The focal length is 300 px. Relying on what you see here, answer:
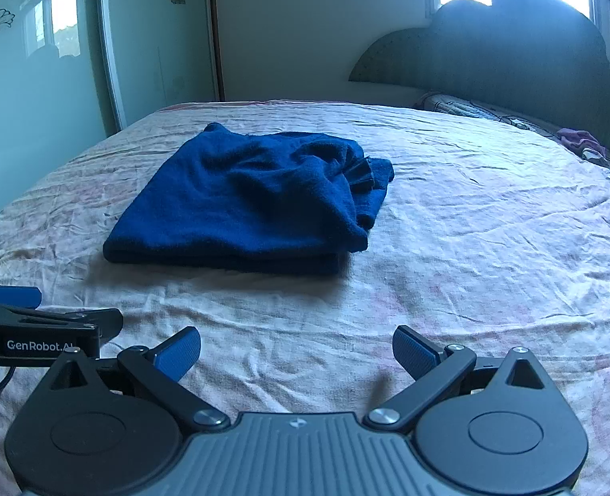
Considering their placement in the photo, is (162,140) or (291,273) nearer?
(291,273)

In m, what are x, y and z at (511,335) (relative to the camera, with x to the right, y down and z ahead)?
(0.128, 0.052, 0.145)

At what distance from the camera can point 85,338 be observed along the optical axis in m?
0.101

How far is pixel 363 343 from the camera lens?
0.516 feet

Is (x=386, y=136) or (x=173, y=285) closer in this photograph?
(x=173, y=285)

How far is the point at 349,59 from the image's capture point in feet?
4.093

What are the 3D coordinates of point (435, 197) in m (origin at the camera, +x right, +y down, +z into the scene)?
(0.139, -0.055, 0.292)

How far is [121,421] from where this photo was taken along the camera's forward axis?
4.7 cm

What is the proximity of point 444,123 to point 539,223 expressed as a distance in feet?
1.355

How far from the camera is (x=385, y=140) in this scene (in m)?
0.440

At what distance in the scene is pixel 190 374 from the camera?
0.140 metres

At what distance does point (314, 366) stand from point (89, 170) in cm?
49.0

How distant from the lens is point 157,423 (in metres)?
0.049

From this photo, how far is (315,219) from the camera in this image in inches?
8.12

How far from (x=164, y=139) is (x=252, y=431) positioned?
55.5cm

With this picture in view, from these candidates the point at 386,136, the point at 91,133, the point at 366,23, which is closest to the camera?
the point at 386,136

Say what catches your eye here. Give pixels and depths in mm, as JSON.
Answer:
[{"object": "dark headboard", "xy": [500, 56], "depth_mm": 993}]

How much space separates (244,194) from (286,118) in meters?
0.378
